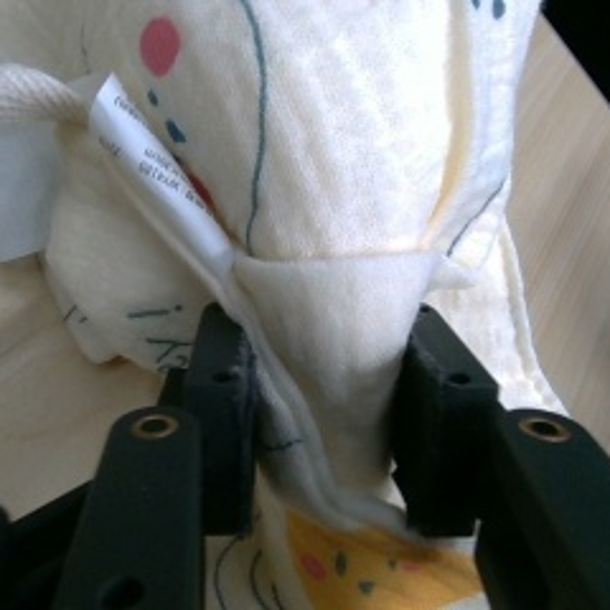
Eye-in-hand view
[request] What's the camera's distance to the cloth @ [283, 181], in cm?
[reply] 7.8 cm.
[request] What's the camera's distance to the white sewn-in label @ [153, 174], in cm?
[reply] 8.3 cm.
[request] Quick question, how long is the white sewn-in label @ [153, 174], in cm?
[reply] 3.2 cm.
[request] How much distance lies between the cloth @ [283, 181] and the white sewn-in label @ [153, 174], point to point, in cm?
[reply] 2.0 cm.
